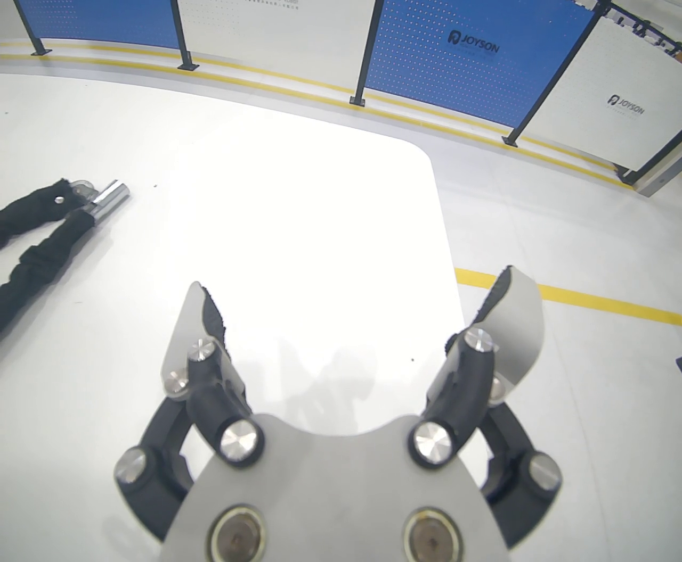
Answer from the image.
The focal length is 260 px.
Relative to the camera, the spot at (329, 196) sits at a depth of 321 millimeters.
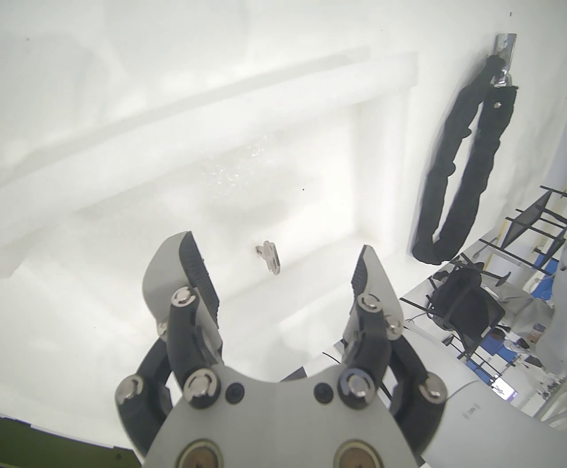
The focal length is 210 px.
Relative to the camera, the spot at (231, 70) sits at a depth of 121 millimeters.
